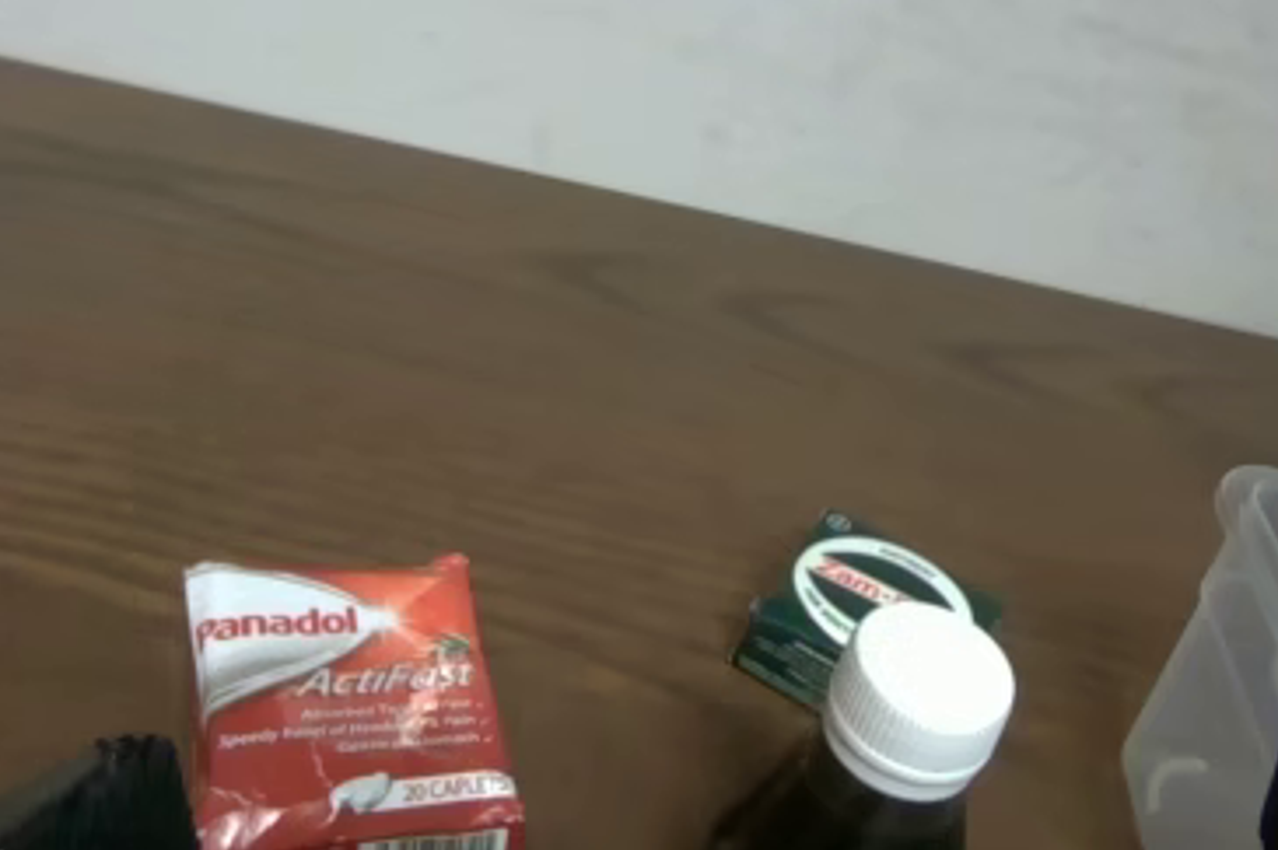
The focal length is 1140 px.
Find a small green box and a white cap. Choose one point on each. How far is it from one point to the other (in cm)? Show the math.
Small green box: at (852, 571), depth ≈ 34.8 cm
White cap: at (922, 676), depth ≈ 19.5 cm
Gap across the image ≈ 1.1 cm
Depth gap = 34.8 − 19.5 = 15.3 cm
Distance = √(gap across the image² + depth gap²) = √(1.1² + 15.3²) = 15.3 cm
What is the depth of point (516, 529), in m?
0.370
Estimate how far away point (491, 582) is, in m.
0.348
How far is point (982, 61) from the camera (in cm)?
57.0
